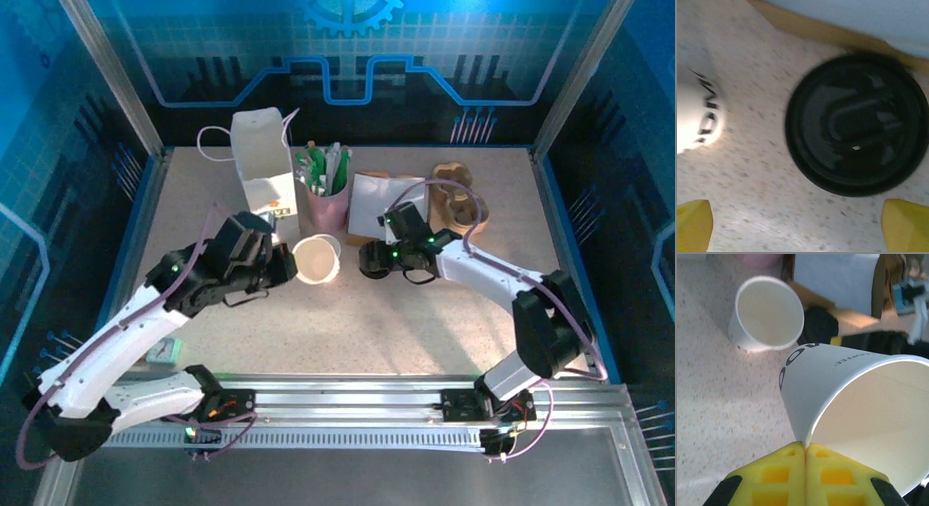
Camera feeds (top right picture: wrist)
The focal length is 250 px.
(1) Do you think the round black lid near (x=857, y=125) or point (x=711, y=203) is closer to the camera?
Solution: the round black lid near (x=857, y=125)
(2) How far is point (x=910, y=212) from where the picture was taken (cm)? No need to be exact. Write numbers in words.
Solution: eight centimetres
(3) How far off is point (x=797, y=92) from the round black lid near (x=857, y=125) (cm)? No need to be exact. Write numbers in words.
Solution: four centimetres
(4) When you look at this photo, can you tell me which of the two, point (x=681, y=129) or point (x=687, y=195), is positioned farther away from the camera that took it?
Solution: point (x=687, y=195)
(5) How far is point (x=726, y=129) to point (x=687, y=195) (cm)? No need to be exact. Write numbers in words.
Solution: seven centimetres
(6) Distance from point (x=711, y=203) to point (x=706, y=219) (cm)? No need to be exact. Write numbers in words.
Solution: thirteen centimetres
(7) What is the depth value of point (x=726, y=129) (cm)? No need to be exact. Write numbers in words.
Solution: twenty centimetres
